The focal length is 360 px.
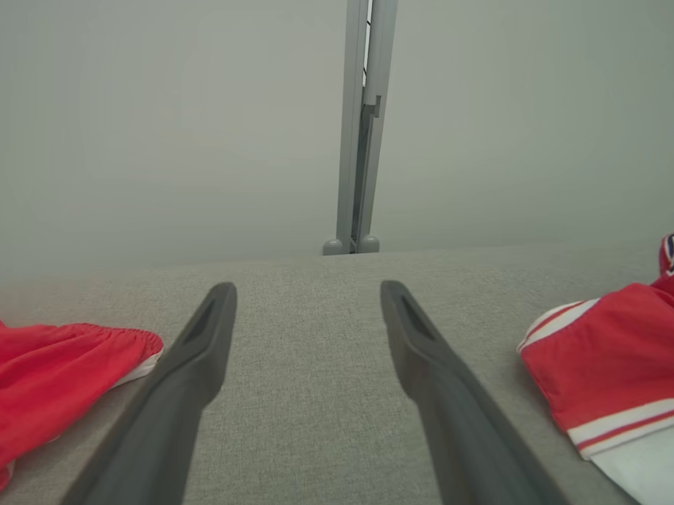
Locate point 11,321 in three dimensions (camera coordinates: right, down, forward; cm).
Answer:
(-30.7, 6.5, 31.2)

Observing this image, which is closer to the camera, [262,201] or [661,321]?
[661,321]

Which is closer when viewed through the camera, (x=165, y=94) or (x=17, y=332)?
(x=17, y=332)

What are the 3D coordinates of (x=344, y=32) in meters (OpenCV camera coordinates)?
(0.011, -0.337, 0.560)

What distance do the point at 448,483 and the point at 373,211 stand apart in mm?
688

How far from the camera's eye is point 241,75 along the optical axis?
22.27 inches

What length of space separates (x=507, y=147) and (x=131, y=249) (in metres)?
0.751

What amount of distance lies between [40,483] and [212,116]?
1.775 feet

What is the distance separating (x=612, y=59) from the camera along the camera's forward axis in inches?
25.09

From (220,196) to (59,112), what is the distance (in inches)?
11.11

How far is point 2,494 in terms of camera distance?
0.176 metres

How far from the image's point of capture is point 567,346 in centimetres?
24.3

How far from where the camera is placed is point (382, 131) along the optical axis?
2.149ft

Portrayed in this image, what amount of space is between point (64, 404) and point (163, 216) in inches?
20.21

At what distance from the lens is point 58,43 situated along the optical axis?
19.77 inches

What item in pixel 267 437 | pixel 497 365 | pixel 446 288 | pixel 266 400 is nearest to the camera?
pixel 267 437

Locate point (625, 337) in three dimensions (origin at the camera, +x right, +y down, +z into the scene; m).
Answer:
(0.185, 0.054, 0.234)

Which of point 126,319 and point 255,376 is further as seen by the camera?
point 126,319

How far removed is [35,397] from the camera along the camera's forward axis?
0.206 metres

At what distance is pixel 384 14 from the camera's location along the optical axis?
562 millimetres

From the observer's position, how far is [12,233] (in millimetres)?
634

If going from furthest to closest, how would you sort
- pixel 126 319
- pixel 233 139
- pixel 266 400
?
pixel 233 139
pixel 126 319
pixel 266 400

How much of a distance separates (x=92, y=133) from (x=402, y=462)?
65.7 centimetres
